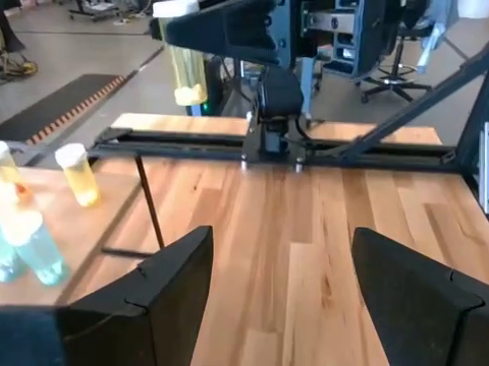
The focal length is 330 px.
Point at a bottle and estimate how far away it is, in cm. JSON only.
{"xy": [87, 198], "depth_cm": 34.9}
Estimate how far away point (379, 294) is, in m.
0.089
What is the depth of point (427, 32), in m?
0.212
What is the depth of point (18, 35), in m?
4.608
